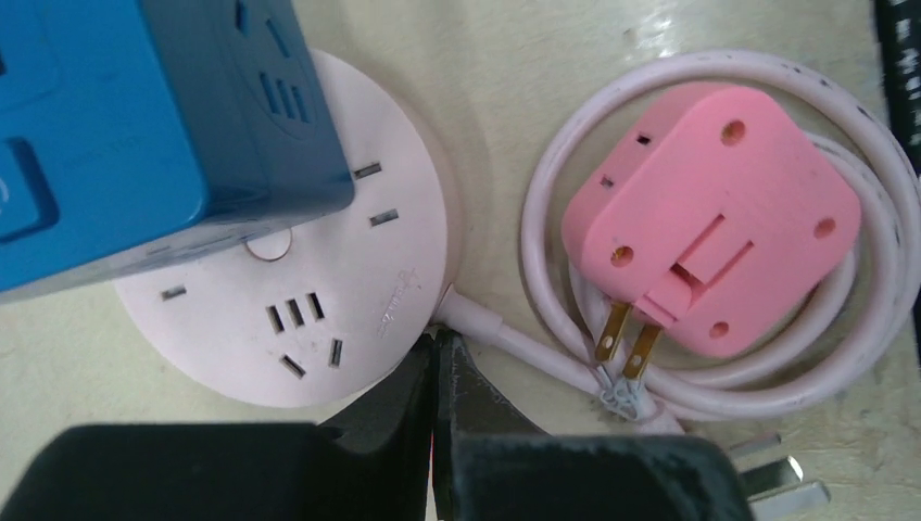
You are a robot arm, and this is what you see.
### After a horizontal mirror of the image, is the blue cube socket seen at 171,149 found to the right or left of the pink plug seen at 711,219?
right

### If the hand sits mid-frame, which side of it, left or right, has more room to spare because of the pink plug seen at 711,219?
left

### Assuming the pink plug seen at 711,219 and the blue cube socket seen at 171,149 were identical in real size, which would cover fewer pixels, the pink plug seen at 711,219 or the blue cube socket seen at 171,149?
the pink plug

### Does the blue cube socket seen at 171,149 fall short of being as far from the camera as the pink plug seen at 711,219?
yes

